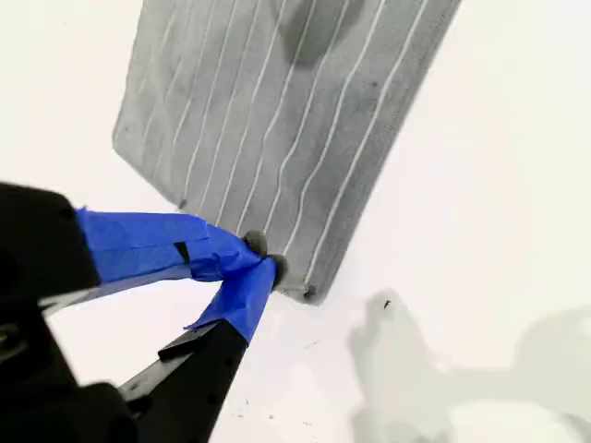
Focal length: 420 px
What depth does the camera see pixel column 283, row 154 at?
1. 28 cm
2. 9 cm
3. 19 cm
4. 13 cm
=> 1
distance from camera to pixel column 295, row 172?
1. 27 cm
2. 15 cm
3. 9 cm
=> 1
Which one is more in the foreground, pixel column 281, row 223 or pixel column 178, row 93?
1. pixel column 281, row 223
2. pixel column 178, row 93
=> 1
